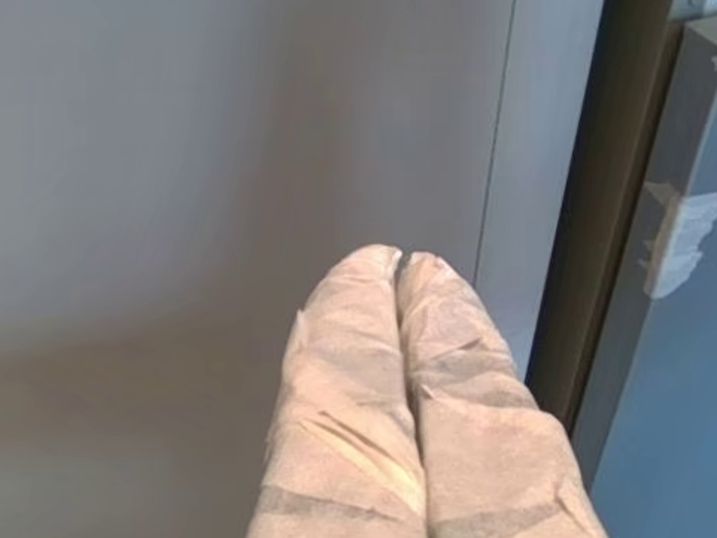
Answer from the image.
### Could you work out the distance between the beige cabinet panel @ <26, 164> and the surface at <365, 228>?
0.247 meters.

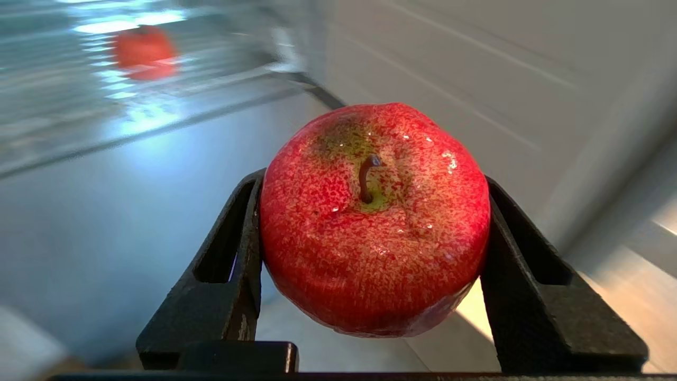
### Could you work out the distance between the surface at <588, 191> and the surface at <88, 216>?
0.707 meters.

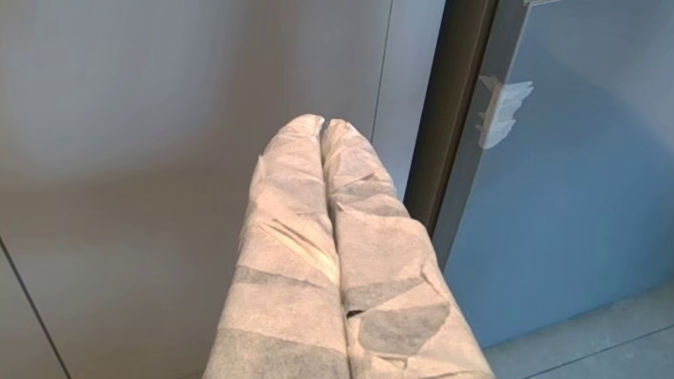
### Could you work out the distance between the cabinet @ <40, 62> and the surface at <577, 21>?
0.534 meters.

